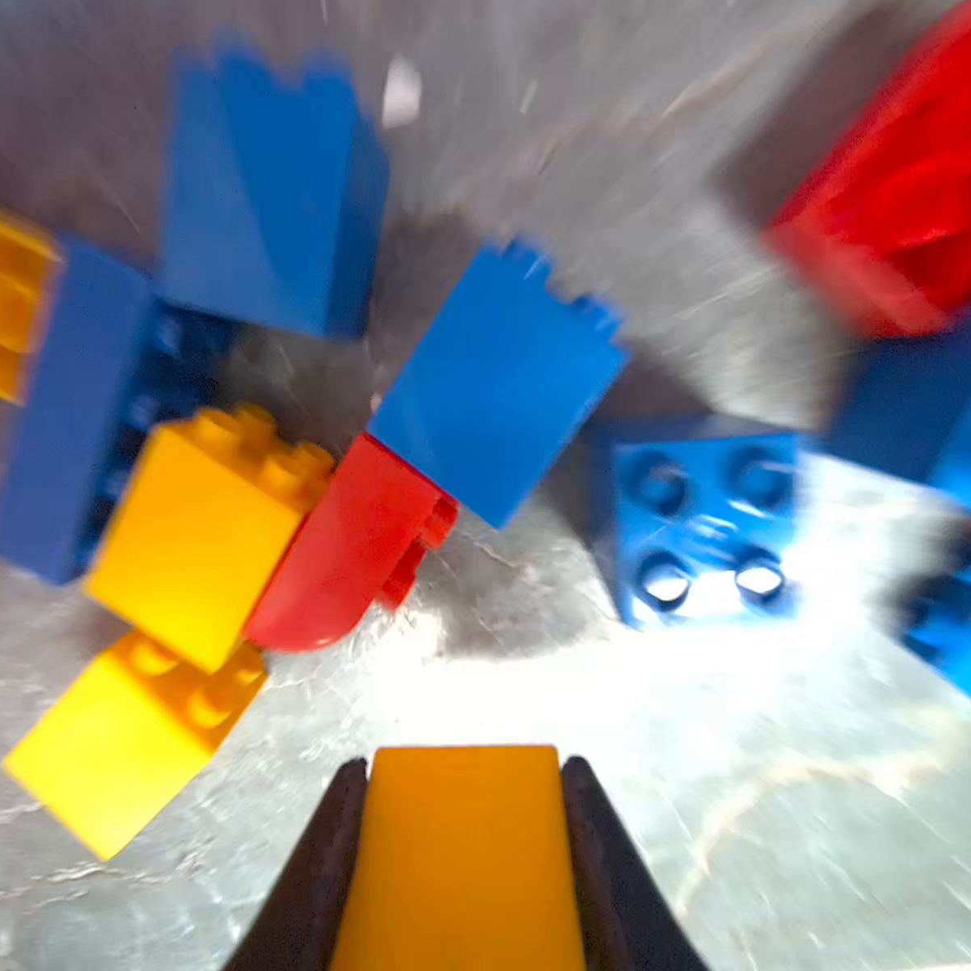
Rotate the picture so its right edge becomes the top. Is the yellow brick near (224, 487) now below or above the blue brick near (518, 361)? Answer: below
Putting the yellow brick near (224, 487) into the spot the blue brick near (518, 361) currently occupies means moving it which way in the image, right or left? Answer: right
